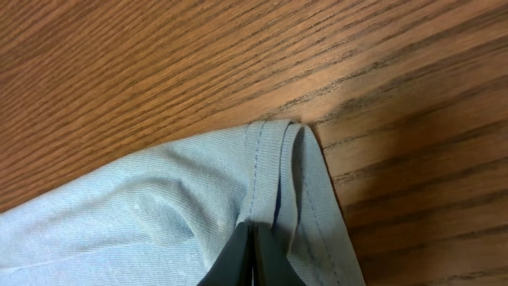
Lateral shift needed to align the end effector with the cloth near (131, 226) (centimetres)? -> 5.8 cm left
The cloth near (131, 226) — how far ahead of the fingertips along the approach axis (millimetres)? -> 23 mm
